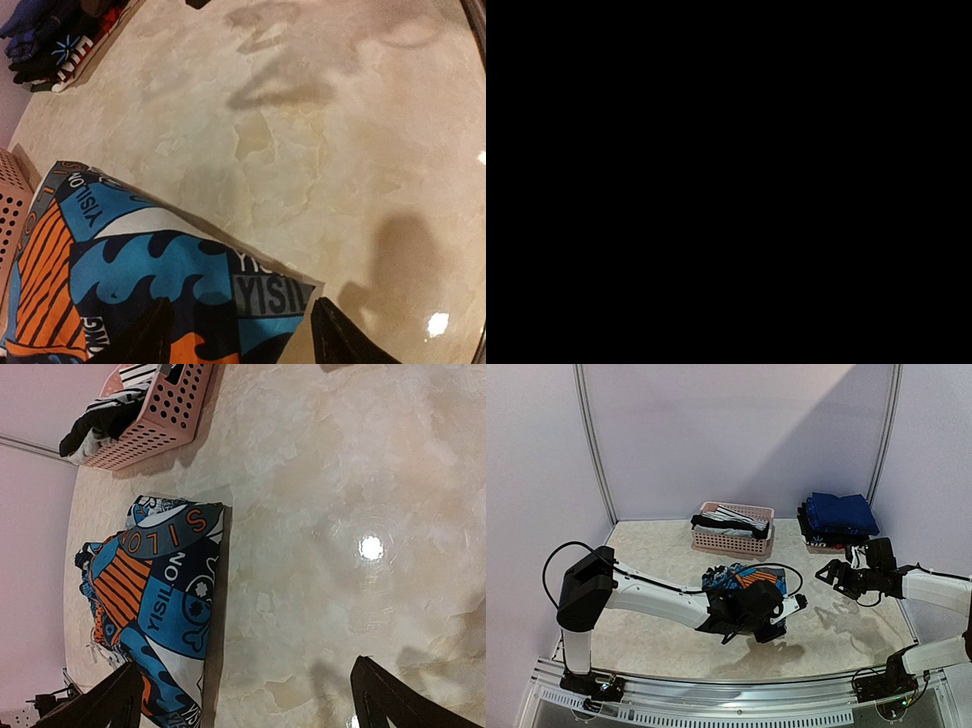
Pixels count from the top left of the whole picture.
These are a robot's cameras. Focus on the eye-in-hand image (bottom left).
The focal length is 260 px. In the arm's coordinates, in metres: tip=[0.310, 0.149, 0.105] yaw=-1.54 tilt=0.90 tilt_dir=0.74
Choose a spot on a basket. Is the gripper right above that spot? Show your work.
Basket: at (171, 417)
Spot straight below the gripper: (334, 639)
Error right in the image ≈ -0.146 m
Error up in the image ≈ 0.235 m
Image right, in the arm's axes = (cos(yaw), sin(yaw)) = (cos(-1.54), sin(-1.54)) = (0.031, -1.000)
Image up, in the arm's axes = (-sin(yaw), cos(yaw)) = (1.000, 0.031)
Move = error right × image right + error up × image up = -0.146 × (0.031, -1.000) + 0.235 × (1.000, 0.031) = (0.230, 0.153) m
Goal = tip + move = (0.310, 0.149) + (0.230, 0.153) = (0.540, 0.302) m
Length of the move = √(0.230² + 0.153²) = 0.276 m
Lined up (within 0.02 m)? 0.276 ≥ 0.02, so no
